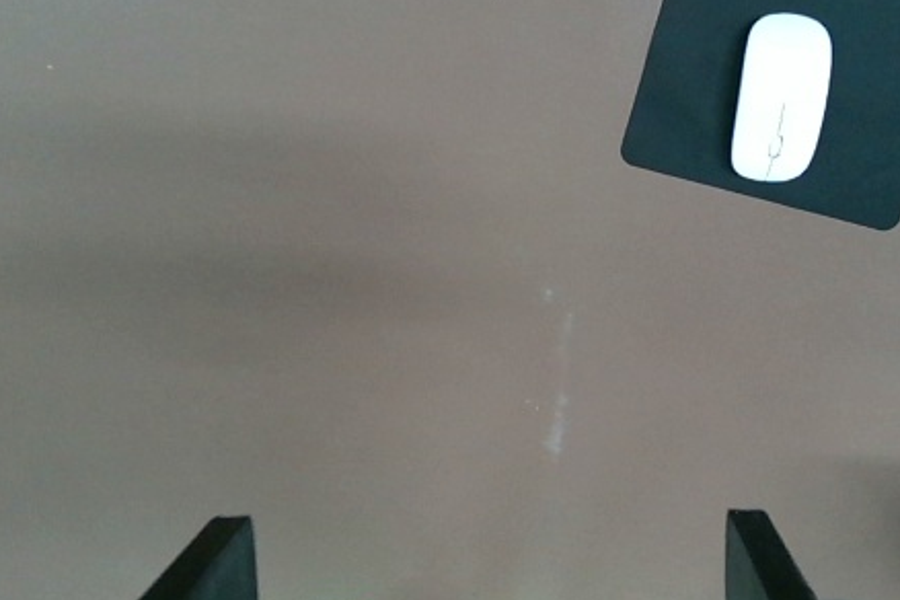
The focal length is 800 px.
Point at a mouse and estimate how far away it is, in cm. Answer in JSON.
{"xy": [788, 52], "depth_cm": 52.0}
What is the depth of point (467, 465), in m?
0.626
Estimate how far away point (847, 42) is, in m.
0.536
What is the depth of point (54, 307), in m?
0.591
